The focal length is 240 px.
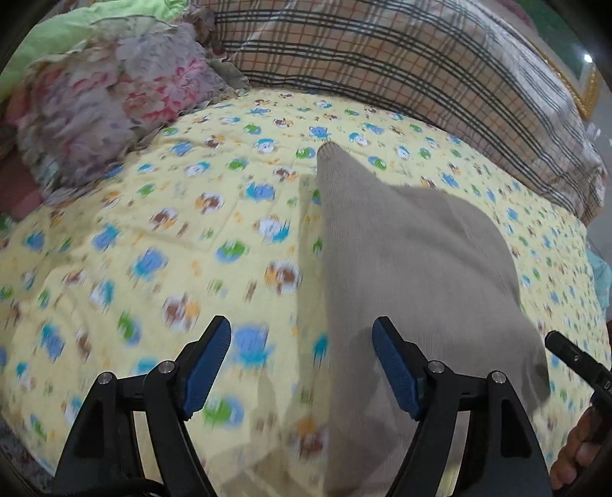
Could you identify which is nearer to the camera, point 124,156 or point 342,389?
point 342,389

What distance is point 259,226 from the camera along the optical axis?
0.793ft

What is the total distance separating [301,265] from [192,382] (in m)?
0.166

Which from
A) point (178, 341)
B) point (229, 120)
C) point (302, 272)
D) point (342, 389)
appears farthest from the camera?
point (229, 120)

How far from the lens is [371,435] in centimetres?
9.6

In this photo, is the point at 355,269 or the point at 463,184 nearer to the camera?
the point at 355,269

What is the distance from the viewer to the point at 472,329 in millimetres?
137

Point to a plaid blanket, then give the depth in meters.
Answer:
(402, 64), 0.333 meters

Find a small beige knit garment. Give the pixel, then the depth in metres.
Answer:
[413, 260], 0.170 metres

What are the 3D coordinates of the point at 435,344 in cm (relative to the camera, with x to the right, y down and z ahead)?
(8.9, 5.9, 13.0)

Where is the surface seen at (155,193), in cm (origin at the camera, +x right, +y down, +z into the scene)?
(-18.1, -7.7, 24.5)

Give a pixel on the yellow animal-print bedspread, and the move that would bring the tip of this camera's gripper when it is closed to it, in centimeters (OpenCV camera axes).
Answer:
[172, 237], offset (-13.2, -5.3, 8.5)

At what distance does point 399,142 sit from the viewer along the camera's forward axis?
369mm

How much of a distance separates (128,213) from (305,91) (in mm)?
433

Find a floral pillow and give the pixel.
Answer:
[114, 107]

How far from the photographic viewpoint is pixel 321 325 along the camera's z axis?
0.628 feet

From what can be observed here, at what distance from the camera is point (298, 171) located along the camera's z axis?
305 millimetres

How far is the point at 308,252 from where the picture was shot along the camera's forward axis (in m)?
0.233

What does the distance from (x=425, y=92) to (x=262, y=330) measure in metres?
0.549

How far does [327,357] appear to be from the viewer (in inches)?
6.91

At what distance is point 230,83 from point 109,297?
0.484m
